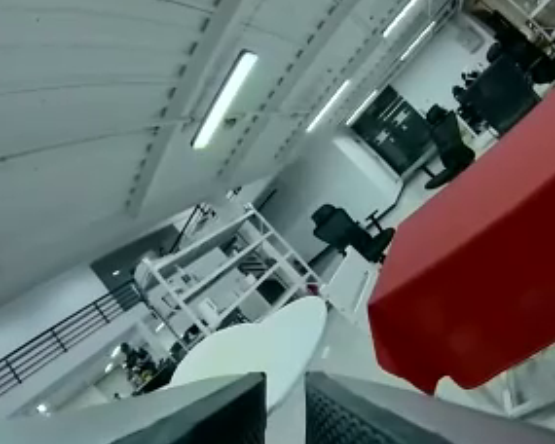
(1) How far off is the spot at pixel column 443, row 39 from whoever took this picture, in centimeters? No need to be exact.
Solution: approx. 452cm
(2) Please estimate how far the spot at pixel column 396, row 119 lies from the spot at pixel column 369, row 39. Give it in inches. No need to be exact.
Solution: approx. 59in
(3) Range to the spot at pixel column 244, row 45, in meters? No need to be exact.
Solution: approx. 2.71m
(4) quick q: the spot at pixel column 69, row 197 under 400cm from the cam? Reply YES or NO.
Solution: YES
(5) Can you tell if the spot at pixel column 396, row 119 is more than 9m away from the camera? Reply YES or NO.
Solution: NO
